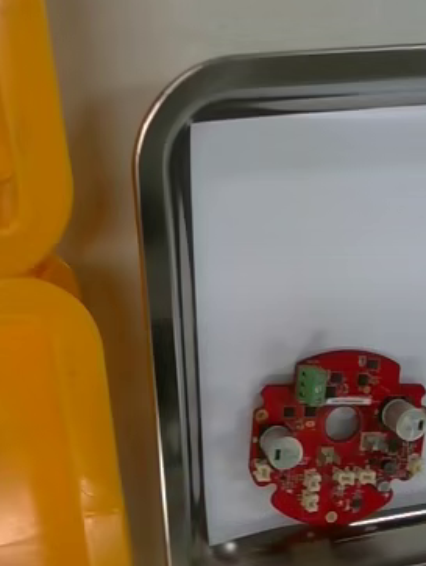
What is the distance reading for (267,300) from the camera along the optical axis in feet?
0.915

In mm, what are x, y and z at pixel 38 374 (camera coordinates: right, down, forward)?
(-77, 41, 266)

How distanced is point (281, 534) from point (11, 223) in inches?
8.94

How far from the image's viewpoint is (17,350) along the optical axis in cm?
26.0

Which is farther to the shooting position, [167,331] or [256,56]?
[167,331]

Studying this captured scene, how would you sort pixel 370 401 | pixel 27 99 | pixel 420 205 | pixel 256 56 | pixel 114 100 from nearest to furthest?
1. pixel 27 99
2. pixel 256 56
3. pixel 114 100
4. pixel 420 205
5. pixel 370 401

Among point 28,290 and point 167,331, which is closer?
point 28,290

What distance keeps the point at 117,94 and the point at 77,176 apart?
0.036 meters

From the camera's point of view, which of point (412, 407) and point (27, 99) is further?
point (412, 407)

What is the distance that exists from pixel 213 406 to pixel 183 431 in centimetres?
3.2

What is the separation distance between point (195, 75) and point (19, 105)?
7.0 cm

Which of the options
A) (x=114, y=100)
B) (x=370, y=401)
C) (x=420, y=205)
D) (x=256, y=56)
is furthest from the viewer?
(x=370, y=401)

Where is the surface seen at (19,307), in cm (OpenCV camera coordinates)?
(-6.0, 0.8, 18.8)

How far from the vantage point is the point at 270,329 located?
28.4 centimetres

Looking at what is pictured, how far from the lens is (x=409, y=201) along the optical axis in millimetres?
280

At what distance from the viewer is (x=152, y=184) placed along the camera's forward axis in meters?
0.223

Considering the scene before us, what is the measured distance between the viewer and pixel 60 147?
0.176 metres

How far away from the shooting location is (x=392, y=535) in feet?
1.067

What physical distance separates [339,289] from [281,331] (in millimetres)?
33

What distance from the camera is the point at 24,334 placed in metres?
0.259

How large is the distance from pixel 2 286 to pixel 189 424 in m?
0.134

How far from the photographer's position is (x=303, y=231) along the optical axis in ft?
0.894

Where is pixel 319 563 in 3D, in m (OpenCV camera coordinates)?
(0.054, 0.143, 0.312)
